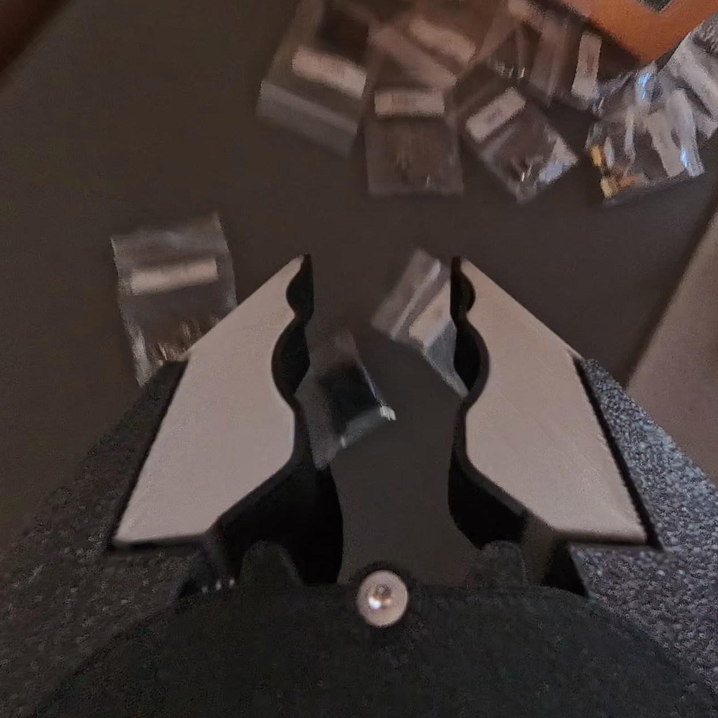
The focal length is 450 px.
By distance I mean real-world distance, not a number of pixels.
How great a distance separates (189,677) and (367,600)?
19 millimetres

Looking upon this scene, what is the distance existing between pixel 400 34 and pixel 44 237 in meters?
0.163

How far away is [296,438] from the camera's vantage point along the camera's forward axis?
0.078 meters

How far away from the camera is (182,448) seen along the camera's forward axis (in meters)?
0.078

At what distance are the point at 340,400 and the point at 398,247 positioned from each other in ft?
0.218

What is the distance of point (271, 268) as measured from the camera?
18.0cm

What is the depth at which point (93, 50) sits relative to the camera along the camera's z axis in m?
0.169

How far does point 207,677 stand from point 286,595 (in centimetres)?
1.0

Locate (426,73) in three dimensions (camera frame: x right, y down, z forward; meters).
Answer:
(0.030, -0.124, 0.180)

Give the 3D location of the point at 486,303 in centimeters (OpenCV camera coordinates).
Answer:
(3.1, -1.4, 10.7)

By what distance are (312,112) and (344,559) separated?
178 millimetres

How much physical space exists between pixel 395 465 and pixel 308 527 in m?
0.040

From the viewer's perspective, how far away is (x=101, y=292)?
0.174 meters

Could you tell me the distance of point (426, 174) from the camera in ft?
0.600

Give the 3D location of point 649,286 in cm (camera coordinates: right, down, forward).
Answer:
(13.3, -3.4, 19.5)

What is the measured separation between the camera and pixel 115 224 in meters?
0.173

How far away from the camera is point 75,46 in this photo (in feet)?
0.551

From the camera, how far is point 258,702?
0.161 feet
